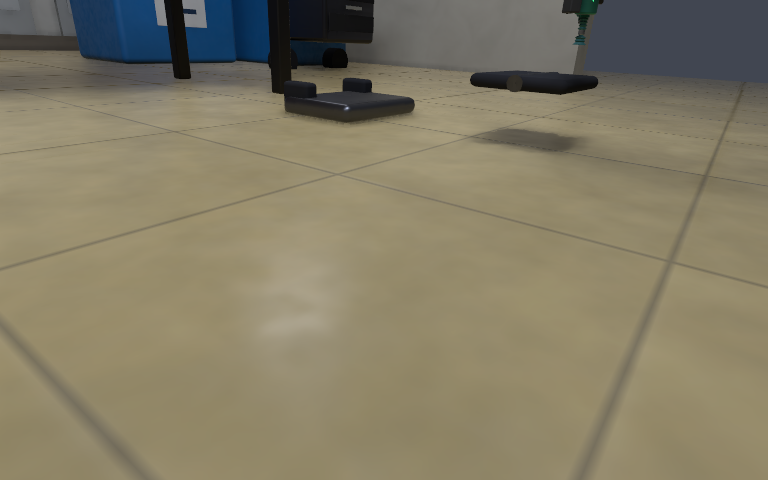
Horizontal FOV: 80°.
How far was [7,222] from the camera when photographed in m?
0.534

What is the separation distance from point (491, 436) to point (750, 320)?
0.296m

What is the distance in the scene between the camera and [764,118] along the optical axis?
5.746ft

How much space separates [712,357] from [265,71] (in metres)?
2.918

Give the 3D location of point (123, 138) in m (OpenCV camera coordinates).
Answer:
(-0.546, -0.213, 0.964)

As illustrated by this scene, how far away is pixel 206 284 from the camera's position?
0.423m

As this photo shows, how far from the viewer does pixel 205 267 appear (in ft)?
1.487

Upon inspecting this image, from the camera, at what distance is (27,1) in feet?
12.431

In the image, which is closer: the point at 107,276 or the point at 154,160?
the point at 107,276

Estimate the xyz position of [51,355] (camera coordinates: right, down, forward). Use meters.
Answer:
(-0.234, 0.081, 0.323)

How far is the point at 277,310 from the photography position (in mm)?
388

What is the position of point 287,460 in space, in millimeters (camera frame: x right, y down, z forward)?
(-53, 121, 252)

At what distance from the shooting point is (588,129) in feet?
4.371

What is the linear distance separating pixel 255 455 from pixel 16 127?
3.702ft

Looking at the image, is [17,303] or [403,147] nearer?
[17,303]

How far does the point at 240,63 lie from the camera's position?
3487mm

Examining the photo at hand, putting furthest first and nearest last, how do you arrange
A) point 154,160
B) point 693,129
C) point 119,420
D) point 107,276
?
point 693,129 > point 154,160 > point 107,276 > point 119,420

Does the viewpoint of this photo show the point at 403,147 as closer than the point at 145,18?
Yes

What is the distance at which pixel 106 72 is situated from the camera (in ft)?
7.642

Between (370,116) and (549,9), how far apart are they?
264.3 centimetres

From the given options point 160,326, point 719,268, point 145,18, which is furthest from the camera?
point 145,18

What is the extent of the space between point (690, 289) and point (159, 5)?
3.405 metres

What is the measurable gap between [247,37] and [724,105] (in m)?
3.165
